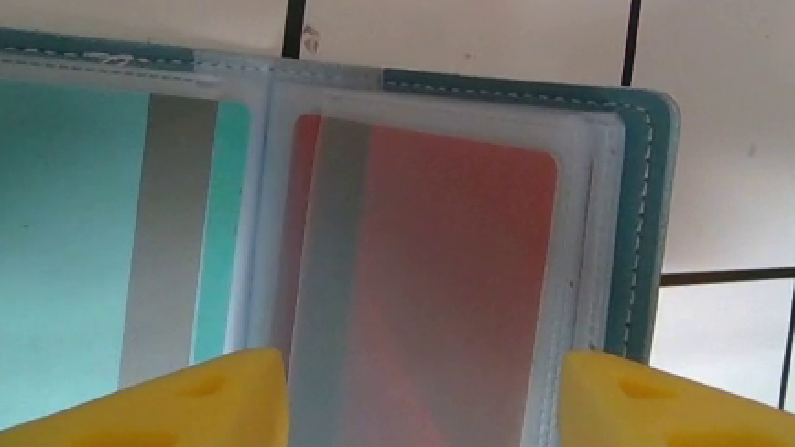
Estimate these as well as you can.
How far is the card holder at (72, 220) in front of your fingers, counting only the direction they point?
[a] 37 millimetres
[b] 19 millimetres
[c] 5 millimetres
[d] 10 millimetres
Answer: a
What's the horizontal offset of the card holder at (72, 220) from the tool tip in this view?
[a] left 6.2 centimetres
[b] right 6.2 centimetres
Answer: a
